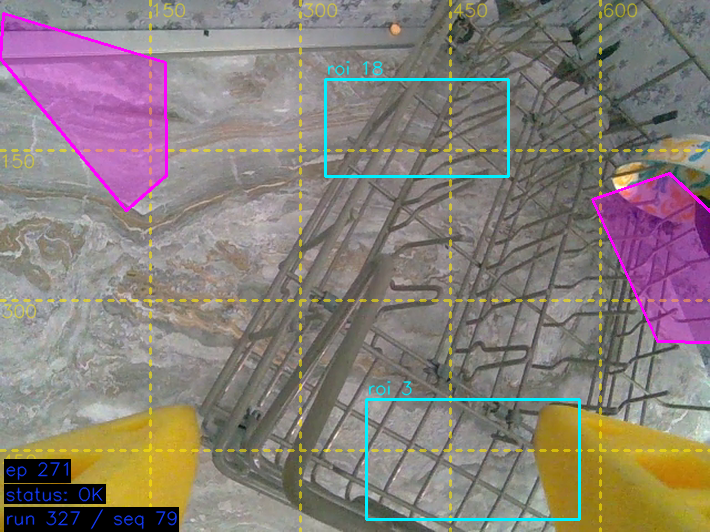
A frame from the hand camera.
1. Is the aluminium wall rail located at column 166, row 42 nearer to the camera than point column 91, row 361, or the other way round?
point column 91, row 361
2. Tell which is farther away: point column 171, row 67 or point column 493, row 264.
point column 493, row 264
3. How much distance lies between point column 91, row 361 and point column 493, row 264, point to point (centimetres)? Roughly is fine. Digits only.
37
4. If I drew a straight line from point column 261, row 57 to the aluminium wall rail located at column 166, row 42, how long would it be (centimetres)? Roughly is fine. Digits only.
8
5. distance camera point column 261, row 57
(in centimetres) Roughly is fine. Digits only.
39
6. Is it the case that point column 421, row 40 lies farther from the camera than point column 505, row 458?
Yes.
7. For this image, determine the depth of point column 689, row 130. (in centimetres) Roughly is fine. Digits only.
60
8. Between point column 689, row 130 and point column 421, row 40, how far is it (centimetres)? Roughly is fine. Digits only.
41
